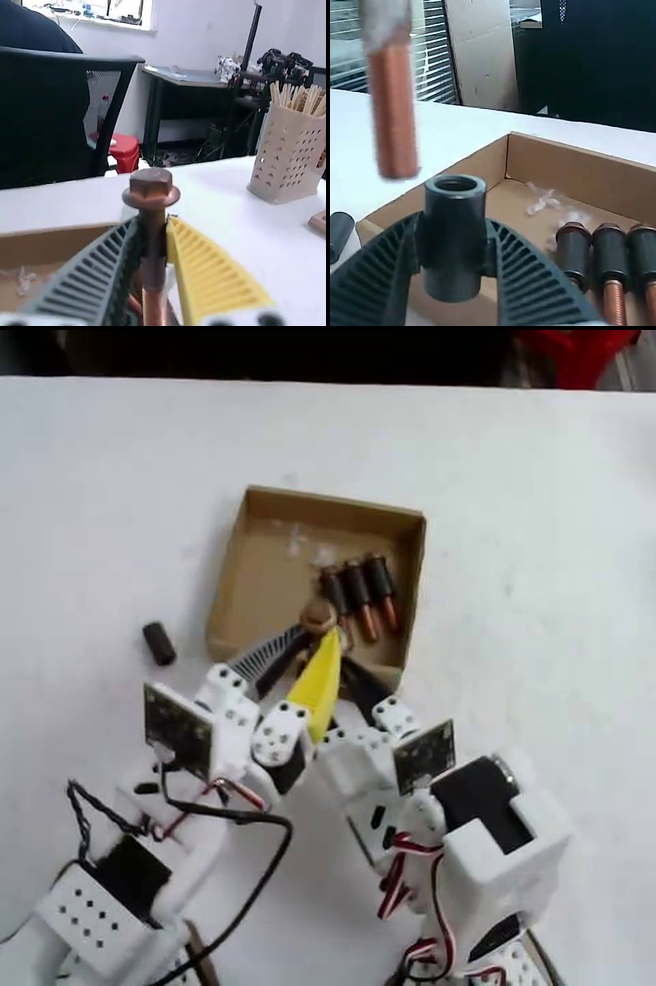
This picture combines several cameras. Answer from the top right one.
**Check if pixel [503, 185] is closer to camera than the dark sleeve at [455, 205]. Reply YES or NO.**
NO

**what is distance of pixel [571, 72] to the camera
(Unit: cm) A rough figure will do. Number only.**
74

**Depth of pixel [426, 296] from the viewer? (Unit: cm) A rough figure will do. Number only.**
19

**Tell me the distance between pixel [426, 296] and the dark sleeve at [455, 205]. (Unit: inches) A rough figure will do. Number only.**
4

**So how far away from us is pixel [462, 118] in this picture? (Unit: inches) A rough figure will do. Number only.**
20

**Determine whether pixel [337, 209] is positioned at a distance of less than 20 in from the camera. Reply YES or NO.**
YES

